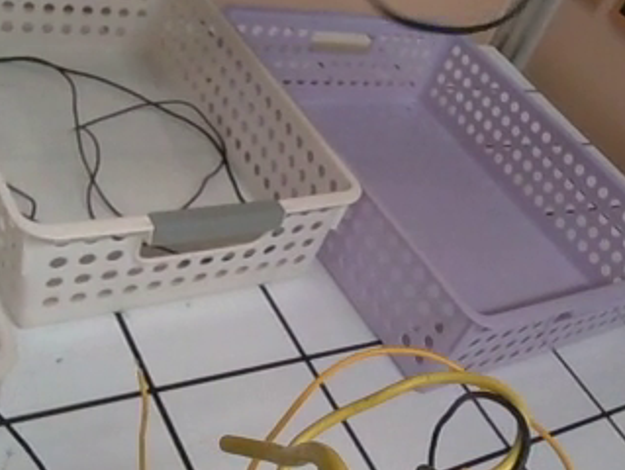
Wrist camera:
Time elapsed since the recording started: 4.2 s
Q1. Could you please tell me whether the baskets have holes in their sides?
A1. Yes, they do.

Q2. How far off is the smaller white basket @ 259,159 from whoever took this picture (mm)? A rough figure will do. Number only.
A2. 562

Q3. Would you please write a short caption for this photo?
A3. Two plastic baskets and some loose cables on a white tiled surface.

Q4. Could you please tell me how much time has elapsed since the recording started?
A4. 4.2 seconds

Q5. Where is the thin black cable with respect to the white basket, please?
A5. The thin black cable is inside the white basket.

